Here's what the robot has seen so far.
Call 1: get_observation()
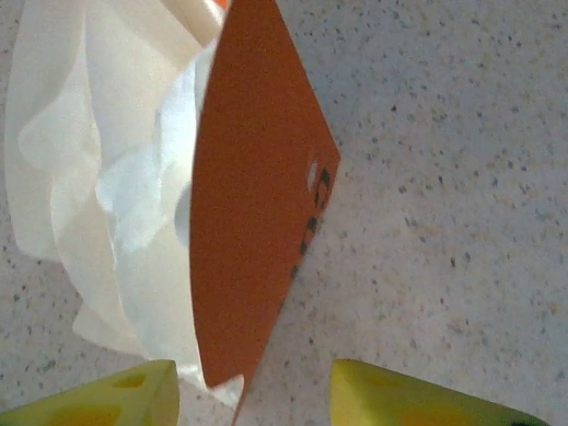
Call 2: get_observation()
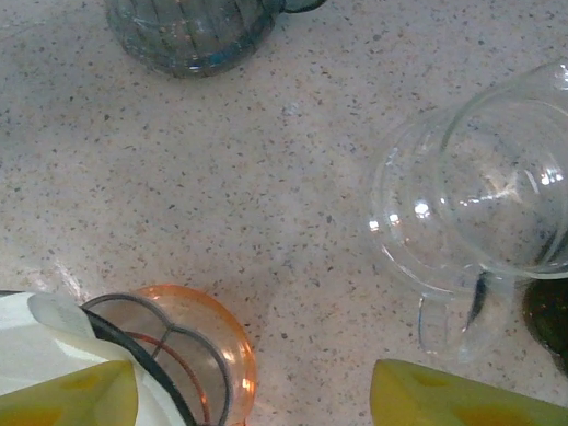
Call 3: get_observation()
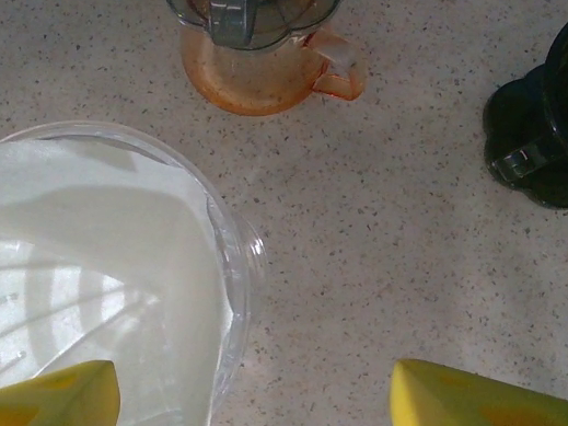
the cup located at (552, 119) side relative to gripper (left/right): right
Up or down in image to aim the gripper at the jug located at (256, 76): up
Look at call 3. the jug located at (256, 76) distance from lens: 0.302 m
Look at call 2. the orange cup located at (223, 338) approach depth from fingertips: 0.130 m
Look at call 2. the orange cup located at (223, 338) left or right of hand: left
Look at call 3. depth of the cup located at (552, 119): 0.208 m
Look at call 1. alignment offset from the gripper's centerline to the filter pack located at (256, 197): right: 0.001 m and up: 0.029 m
